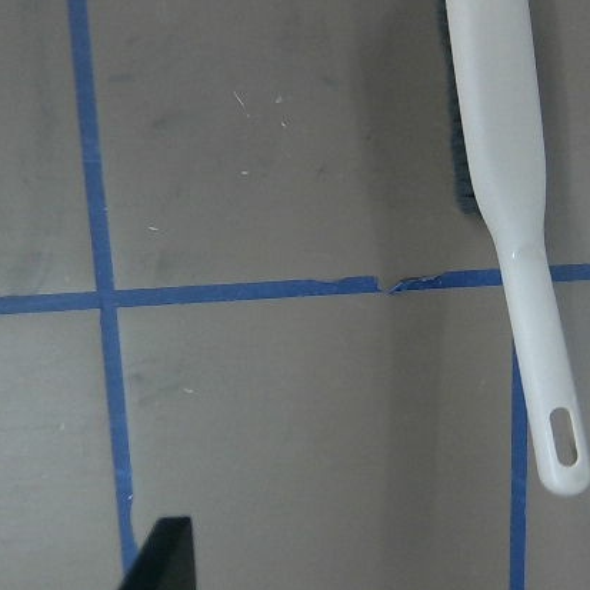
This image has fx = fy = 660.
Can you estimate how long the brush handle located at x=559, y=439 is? The object referred to as the brush handle located at x=559, y=439 is roughly 119 millimetres long.
